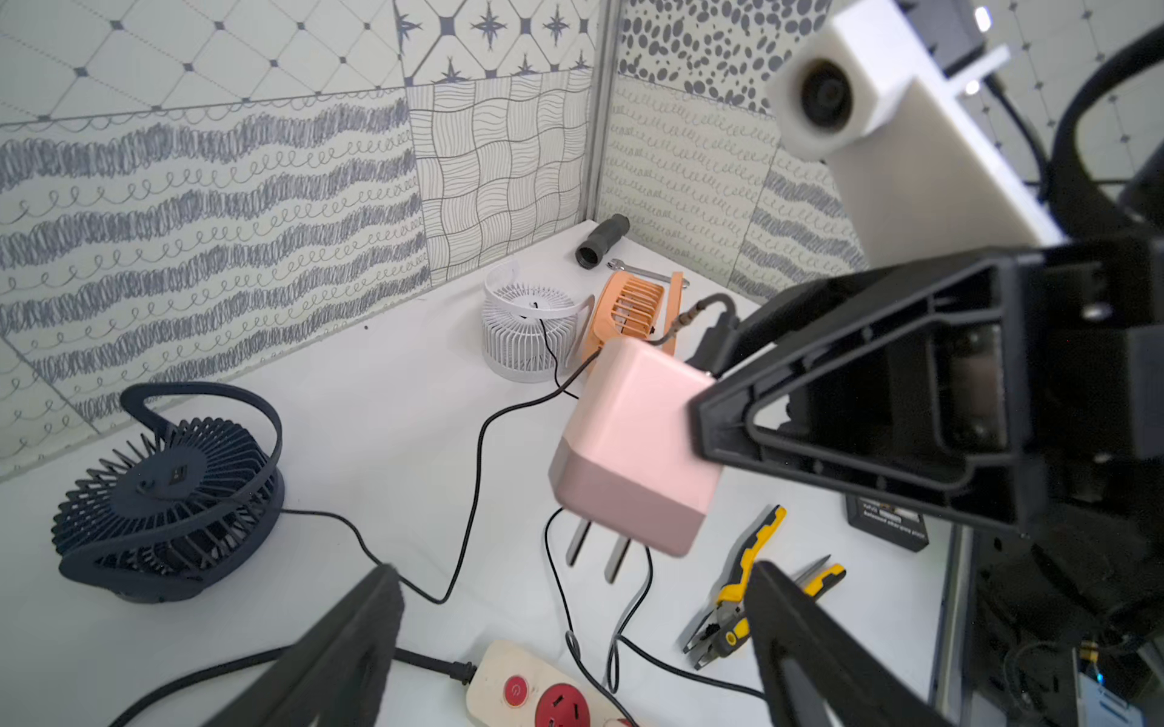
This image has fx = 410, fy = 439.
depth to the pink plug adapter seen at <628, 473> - 11.3 centimeters
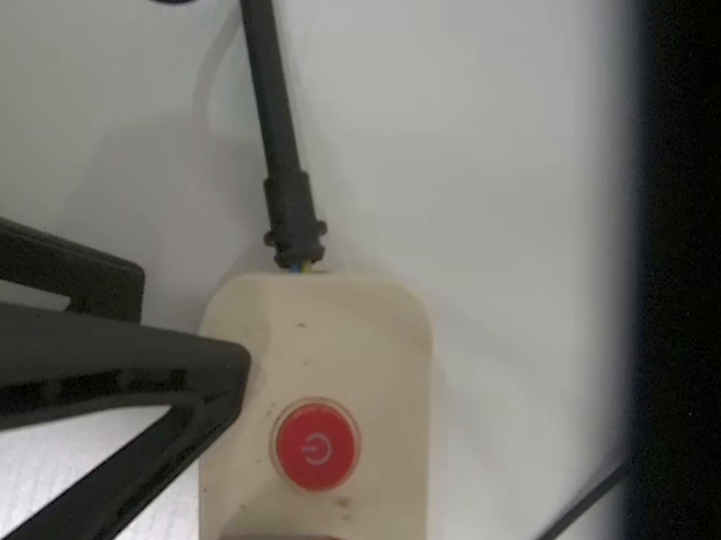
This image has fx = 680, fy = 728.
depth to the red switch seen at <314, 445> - 13.6 centimeters
